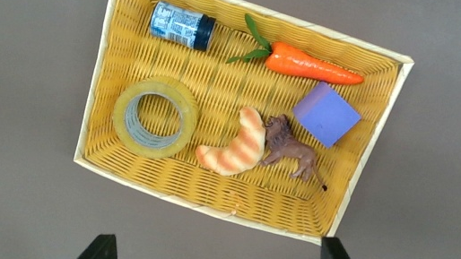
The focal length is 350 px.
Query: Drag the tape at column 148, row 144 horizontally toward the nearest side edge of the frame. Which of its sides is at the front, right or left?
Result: left
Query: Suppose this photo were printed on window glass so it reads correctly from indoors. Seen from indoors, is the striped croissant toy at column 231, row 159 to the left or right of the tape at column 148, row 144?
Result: right
